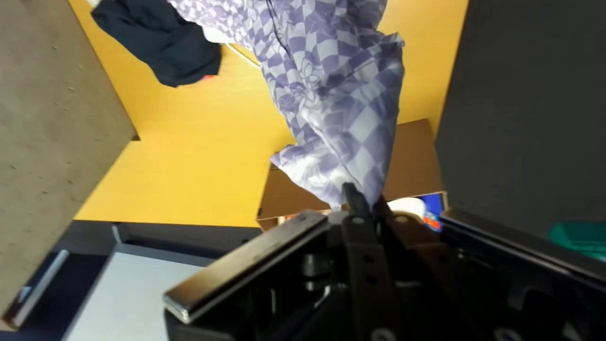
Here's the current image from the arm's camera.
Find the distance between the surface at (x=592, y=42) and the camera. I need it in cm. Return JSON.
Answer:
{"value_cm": 135.8}
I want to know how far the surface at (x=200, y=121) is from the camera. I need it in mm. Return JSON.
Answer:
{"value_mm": 1032}
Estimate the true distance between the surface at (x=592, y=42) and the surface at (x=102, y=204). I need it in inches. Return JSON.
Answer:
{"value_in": 80.3}
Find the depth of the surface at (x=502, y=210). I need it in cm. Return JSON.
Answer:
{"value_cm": 203.1}
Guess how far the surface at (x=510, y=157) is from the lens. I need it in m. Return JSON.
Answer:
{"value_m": 1.764}
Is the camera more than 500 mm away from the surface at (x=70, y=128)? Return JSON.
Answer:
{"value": true}
